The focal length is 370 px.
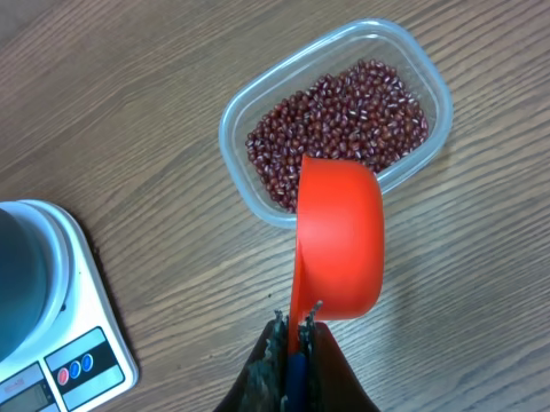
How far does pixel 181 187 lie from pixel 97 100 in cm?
14.7

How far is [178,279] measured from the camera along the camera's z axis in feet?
1.17

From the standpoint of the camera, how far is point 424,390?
27.9 centimetres

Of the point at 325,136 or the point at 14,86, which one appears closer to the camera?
the point at 325,136

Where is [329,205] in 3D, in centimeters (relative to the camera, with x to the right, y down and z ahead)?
(1.5, 0.0, 9.8)

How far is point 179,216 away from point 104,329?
11.9cm

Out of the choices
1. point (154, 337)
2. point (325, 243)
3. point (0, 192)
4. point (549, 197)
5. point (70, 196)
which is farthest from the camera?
point (0, 192)

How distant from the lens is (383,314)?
296mm

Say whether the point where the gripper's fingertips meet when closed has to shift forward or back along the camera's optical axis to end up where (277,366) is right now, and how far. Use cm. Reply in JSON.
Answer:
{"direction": "back", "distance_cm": 2.5}

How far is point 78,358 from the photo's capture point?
352 mm

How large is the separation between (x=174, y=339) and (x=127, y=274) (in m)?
0.08

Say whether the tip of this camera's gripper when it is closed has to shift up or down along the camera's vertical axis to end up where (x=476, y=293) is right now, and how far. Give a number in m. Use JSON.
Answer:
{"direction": "down", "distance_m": 0.034}

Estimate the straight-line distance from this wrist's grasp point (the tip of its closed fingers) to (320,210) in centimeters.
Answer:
3.4

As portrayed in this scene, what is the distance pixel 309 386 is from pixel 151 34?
425 millimetres

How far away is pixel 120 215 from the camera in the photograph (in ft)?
1.26

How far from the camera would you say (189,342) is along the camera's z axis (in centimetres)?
34.3

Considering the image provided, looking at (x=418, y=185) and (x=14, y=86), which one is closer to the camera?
(x=418, y=185)

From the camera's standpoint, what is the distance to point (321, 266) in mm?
97

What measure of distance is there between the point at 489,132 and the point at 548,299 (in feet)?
0.45

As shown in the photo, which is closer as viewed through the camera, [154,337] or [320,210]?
[320,210]

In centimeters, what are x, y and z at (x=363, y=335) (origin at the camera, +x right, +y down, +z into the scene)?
(7.3, 10.6, 29.8)

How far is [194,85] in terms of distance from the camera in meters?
0.38

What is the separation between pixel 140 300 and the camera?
0.36 metres

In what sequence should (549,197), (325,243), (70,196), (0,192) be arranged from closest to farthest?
1. (325,243)
2. (549,197)
3. (70,196)
4. (0,192)

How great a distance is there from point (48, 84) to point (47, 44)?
0.05 metres

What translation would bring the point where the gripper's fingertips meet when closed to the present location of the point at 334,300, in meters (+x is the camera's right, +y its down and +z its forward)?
(0.008, -0.009, 0.005)

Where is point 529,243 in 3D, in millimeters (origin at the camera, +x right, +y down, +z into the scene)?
(197, 29, 271)
